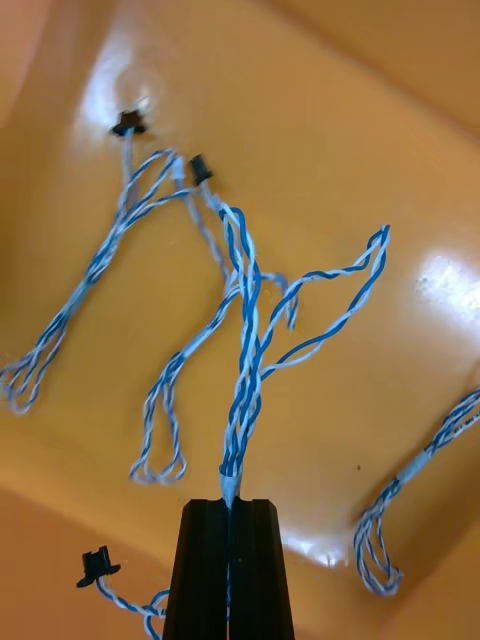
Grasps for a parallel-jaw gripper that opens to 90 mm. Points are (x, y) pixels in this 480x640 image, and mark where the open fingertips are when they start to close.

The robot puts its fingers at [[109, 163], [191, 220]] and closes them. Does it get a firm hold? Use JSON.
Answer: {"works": true}

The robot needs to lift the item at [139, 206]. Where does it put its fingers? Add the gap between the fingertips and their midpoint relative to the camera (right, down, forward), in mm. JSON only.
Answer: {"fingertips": [[123, 183], [168, 215]], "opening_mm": 23, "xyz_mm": [-37, -52, 171]}

